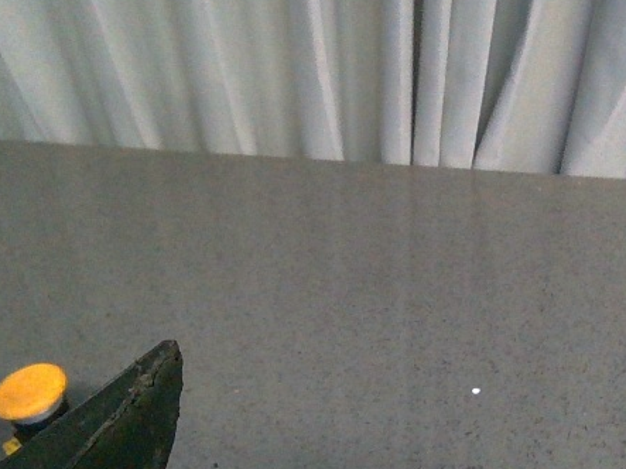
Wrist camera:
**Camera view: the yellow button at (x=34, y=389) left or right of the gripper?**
Left

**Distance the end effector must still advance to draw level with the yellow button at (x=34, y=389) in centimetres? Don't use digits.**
Fifteen centimetres

